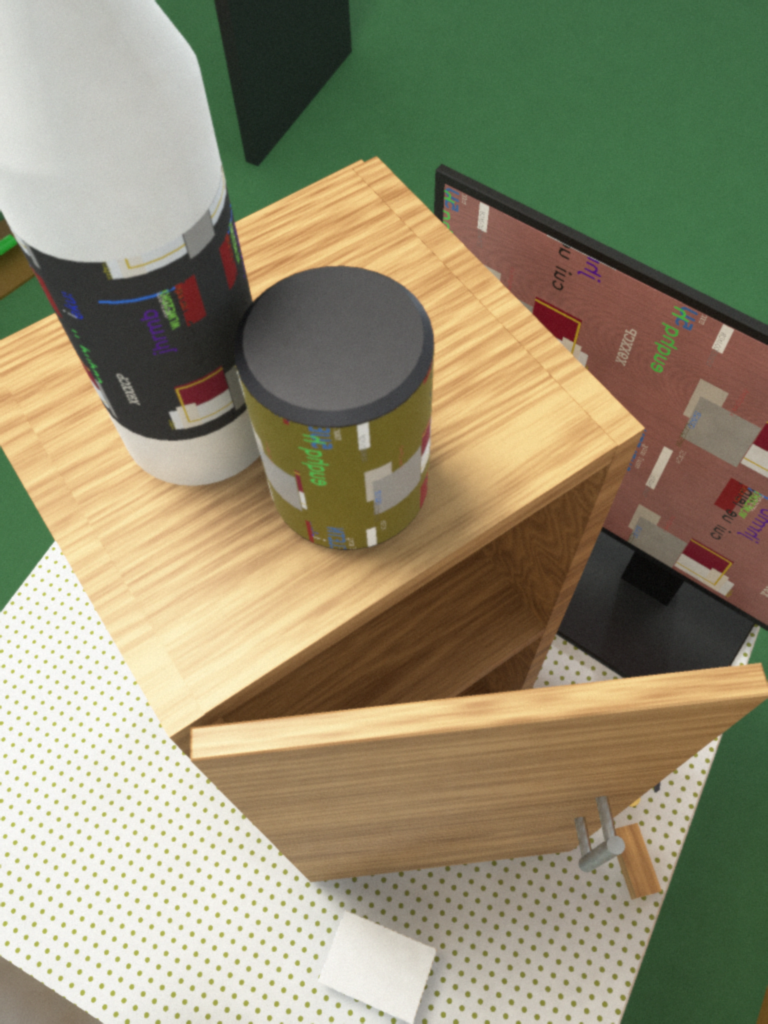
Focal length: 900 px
The monitor at (681, 453) is how far from the camera in cm? Format: JSON -> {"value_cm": 71.5}
Which one's further back, the can at (340, 402) or the block at (636, 863)? Format: JSON -> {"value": "block"}
From the camera's point of view, how much farther is the box at (378, 966) than point (360, 841) in cm? Format: JSON -> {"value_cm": 13.5}
